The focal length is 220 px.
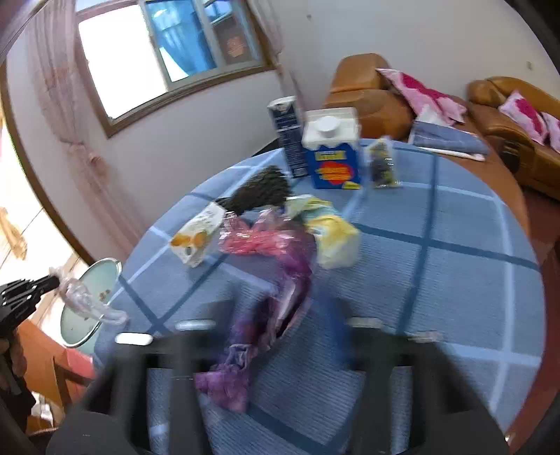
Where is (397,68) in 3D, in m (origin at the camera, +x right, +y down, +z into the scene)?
(1.245, -1.670, 1.499)

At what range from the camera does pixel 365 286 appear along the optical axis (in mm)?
181

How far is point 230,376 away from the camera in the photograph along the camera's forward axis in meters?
0.116

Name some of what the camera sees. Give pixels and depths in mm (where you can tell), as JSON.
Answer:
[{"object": "purple wrapper", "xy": [245, 350], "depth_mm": 127}, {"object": "clear plastic bag", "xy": [81, 298]}, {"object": "yellow wrapper", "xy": [336, 238], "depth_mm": 175}]

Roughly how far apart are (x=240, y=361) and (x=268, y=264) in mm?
124

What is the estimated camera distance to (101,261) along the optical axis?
1.192 ft

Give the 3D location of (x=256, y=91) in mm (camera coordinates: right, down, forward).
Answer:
(-209, -1364, 1824)

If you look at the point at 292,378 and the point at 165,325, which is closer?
the point at 292,378

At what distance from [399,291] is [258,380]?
0.142 meters

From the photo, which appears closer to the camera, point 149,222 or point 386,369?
point 386,369

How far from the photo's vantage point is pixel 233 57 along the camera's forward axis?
157.8 cm

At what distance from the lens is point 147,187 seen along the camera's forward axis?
122.8 cm

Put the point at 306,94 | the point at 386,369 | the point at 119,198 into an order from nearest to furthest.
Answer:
the point at 386,369
the point at 119,198
the point at 306,94

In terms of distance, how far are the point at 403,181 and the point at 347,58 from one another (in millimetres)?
1461

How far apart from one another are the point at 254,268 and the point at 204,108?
164.7cm

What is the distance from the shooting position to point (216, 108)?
1.524 meters

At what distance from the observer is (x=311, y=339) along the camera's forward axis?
0.522 ft

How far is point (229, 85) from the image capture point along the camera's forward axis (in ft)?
5.091
